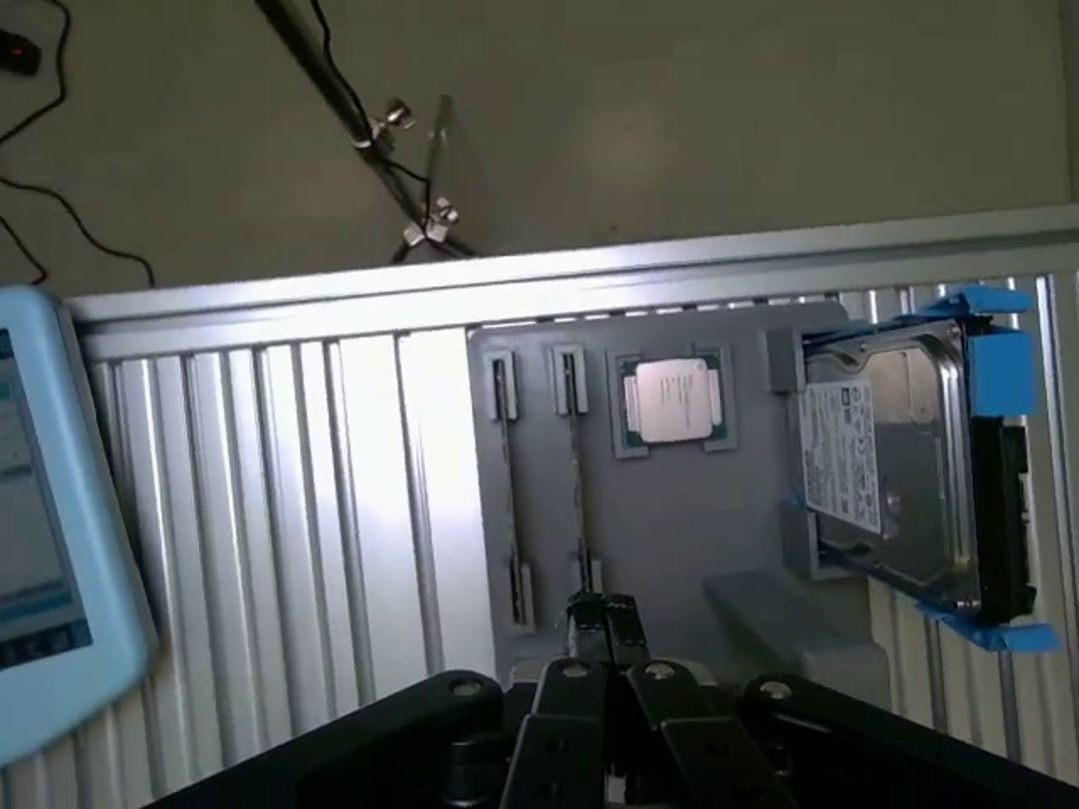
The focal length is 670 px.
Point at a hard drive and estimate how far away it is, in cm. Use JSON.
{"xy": [912, 487], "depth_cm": 23.7}
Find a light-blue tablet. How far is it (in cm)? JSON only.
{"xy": [76, 627], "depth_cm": 32.4}
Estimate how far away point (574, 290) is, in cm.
36.6
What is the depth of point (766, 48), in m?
1.214
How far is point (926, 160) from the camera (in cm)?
120.7
